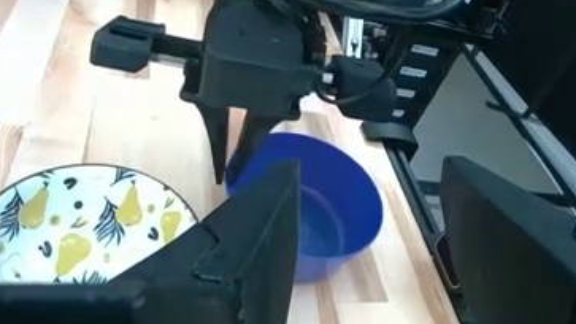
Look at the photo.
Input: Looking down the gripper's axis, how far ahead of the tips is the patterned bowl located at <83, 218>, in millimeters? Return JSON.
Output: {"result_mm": 173}
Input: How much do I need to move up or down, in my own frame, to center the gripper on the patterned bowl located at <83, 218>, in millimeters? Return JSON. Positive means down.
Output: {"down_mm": 124}
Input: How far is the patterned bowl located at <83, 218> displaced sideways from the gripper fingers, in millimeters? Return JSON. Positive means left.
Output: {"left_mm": 162}
